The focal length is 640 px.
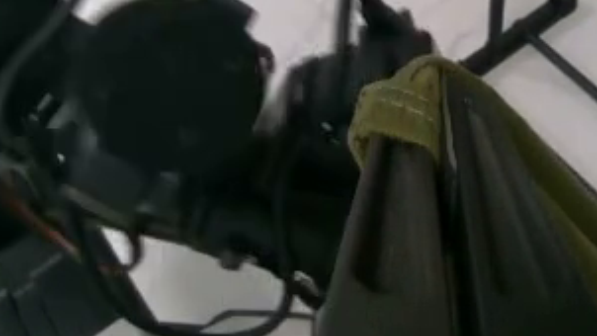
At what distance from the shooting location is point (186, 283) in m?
1.079

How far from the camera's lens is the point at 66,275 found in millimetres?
576

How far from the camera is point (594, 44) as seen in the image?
1.097 meters

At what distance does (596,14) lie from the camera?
1.122 m
